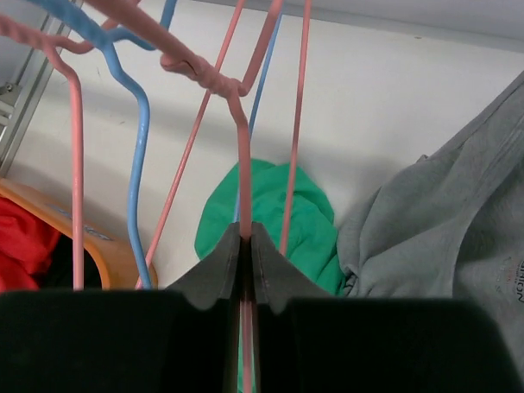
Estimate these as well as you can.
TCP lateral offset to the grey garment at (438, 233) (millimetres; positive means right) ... 158
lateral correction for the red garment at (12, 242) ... left
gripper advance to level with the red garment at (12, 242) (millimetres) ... 135
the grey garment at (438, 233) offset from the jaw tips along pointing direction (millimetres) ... 67
